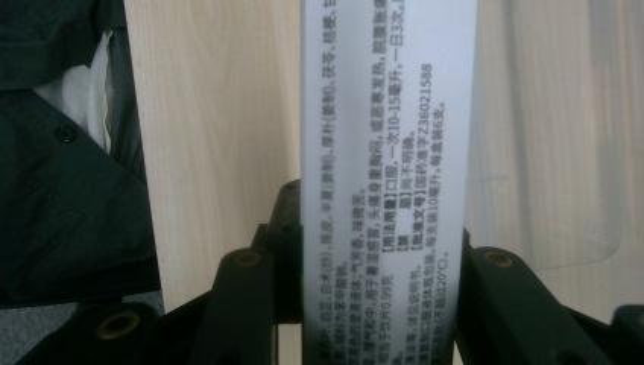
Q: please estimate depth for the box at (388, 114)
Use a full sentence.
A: The box at (388, 114) has a depth from the camera of 0.059 metres.
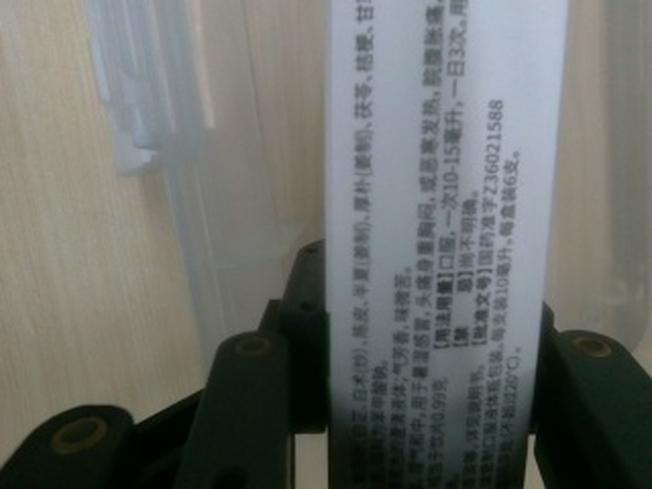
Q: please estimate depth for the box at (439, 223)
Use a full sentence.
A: The box at (439, 223) has a depth from the camera of 0.062 metres.
